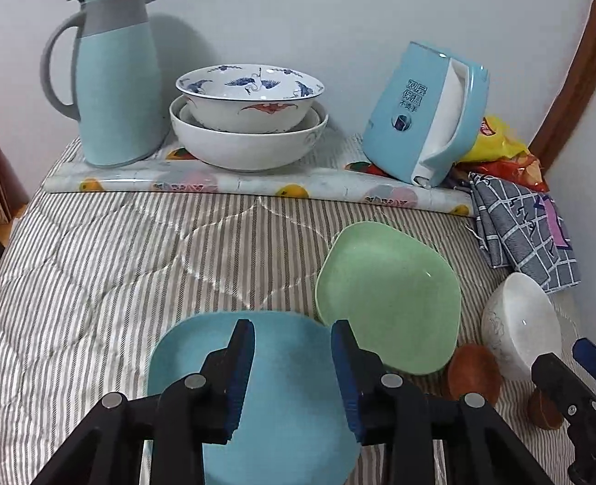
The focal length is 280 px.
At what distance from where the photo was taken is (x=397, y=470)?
4.4 cm

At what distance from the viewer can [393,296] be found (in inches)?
10.63

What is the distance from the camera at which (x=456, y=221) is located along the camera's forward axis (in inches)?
14.55

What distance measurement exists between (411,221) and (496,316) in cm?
16.7

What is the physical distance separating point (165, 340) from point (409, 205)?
1.037ft

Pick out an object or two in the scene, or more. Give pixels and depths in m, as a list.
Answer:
- green plate [389,296]: 0.269 m
- blue plate [288,420]: 0.176 m
- rolled patterned mat [251,188]: 0.307 m
- blue kettle [426,116]: 0.308 m
- blue thermos jug [114,80]: 0.230 m

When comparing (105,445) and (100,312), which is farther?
(100,312)

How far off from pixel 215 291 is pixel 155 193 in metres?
0.148

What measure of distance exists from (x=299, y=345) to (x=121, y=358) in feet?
0.487

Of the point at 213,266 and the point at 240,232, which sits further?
the point at 240,232

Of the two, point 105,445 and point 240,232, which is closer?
point 105,445

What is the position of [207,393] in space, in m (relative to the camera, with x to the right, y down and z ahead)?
(-0.026, 0.044, 0.071)

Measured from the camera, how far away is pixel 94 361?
174 millimetres

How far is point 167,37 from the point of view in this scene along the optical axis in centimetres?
30.3

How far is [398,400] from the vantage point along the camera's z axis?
2.57 inches

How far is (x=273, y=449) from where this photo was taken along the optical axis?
161 mm

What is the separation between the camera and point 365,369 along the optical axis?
0.082 m

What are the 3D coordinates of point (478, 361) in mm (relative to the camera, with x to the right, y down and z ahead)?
(177, 113, 215)
